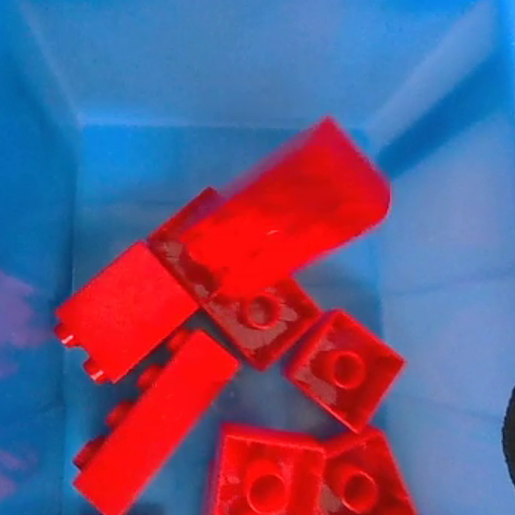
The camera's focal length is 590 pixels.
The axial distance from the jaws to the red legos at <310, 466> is 6 centimetres.
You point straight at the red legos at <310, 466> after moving 2 centimetres right and 9 centimetres down.
